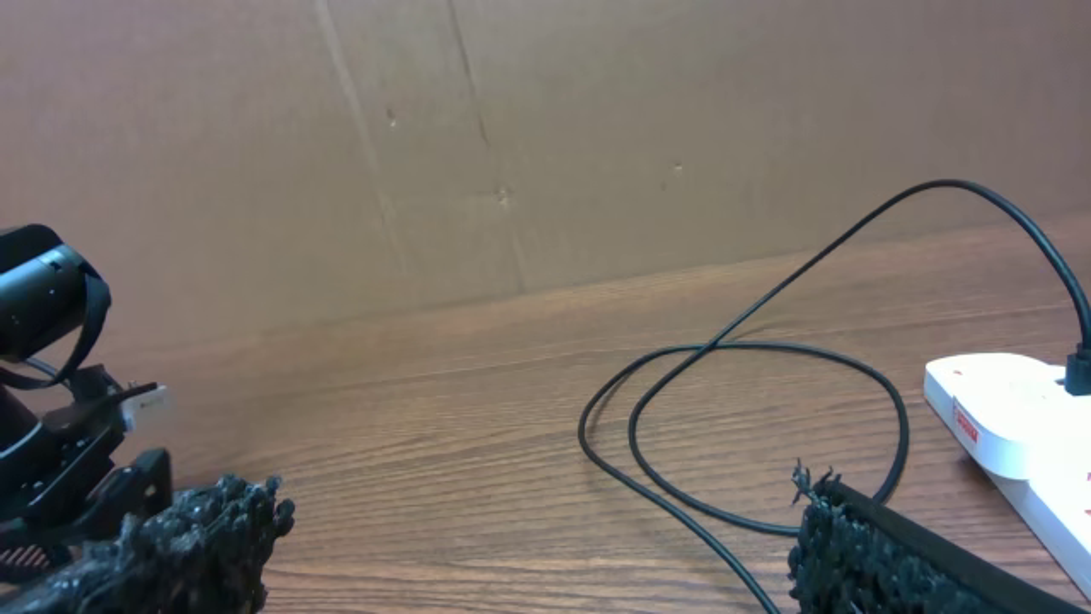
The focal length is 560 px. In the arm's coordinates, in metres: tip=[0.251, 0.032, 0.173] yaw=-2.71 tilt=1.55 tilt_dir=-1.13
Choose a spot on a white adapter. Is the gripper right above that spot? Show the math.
White adapter: at (1016, 420)
Going straight down, the gripper lands: below the picture
Gap right in the picture ≈ 0.208 m
Gap up in the picture ≈ 0.153 m
Picture right, in the arm's axes = (cos(yaw), sin(yaw)) = (cos(-2.71), sin(-2.71)) = (-0.908, -0.418)
Picture up, in the arm's axes = (-sin(yaw), cos(yaw)) = (0.418, -0.908)
Move = gap right · picture right + gap up · picture up = 0.208 · (-0.908, -0.418) + 0.153 · (0.418, -0.908) = (-0.125, -0.226) m
Goal = tip + move = (0.251, 0.032) + (-0.125, -0.226) = (0.126, -0.194) m
Length of the move = √((-0.125)² + (-0.226)²) = 0.258 m
Lined up (within 0.02 m)? 0.258 ≥ 0.02, so no
